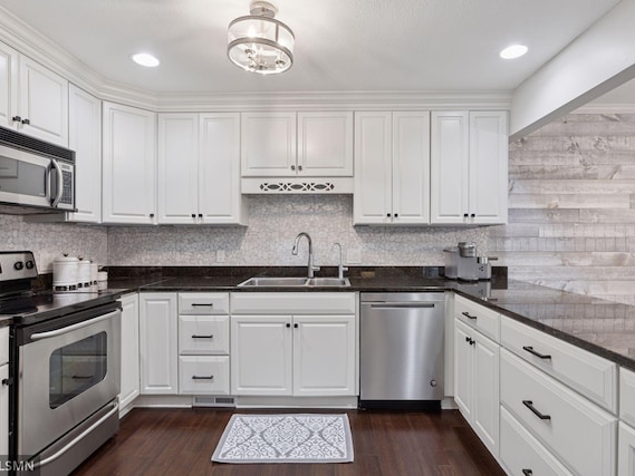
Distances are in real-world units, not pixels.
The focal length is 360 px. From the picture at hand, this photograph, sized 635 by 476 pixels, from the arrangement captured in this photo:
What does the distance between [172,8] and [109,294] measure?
1.67 m

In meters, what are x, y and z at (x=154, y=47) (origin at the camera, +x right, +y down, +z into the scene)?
(-1.02, -1.20, 2.27)

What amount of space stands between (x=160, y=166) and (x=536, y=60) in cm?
287

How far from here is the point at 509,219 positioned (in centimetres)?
314

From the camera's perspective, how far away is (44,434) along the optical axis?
1.70 metres

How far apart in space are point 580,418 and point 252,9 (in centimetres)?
223

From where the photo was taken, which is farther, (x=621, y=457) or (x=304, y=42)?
(x=304, y=42)

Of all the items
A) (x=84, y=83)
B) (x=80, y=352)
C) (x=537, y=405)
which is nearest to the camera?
(x=537, y=405)

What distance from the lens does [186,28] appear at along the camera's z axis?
206 cm

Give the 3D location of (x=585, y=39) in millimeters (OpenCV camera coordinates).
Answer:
(1517, -1125, 2043)

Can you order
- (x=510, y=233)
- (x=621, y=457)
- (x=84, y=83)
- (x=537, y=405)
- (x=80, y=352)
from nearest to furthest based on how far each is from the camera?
1. (x=621, y=457)
2. (x=537, y=405)
3. (x=80, y=352)
4. (x=84, y=83)
5. (x=510, y=233)

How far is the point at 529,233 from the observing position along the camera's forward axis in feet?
10.3

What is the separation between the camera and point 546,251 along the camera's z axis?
3.12 meters

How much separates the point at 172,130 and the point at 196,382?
78.5 inches

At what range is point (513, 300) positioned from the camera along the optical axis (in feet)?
6.60

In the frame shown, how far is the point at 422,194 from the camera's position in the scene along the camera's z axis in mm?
2947

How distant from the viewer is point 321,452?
6.89ft

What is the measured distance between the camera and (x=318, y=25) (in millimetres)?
2002

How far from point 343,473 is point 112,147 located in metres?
2.75

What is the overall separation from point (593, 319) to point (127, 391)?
2.76 metres

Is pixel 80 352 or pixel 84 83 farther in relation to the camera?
pixel 84 83

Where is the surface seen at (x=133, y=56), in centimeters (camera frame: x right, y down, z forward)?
(-121, -120, 239)

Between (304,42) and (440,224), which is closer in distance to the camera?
(304,42)
